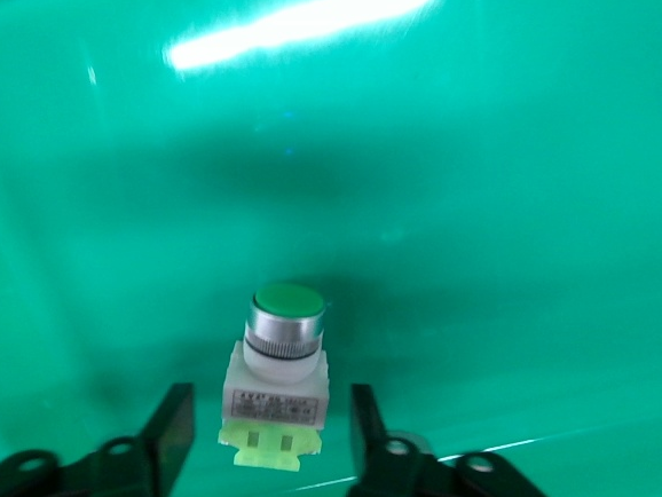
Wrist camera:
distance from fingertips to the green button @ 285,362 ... 0.03 meters.
